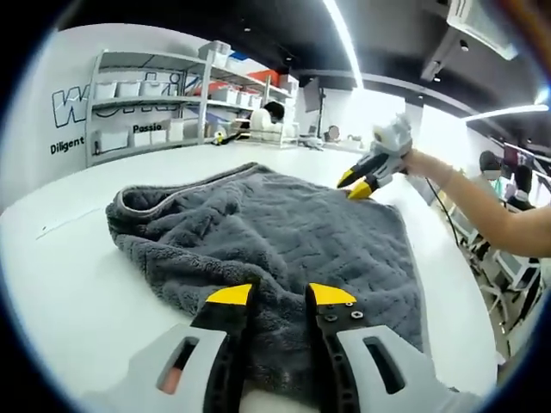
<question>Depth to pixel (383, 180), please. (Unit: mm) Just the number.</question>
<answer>302</answer>
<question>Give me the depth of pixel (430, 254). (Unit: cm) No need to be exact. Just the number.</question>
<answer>18</answer>
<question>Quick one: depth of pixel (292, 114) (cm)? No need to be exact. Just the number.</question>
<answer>459</answer>
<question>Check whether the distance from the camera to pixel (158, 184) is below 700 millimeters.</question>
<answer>yep</answer>
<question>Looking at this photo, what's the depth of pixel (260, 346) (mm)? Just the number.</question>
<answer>76</answer>
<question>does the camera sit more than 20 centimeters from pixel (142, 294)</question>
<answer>nope</answer>
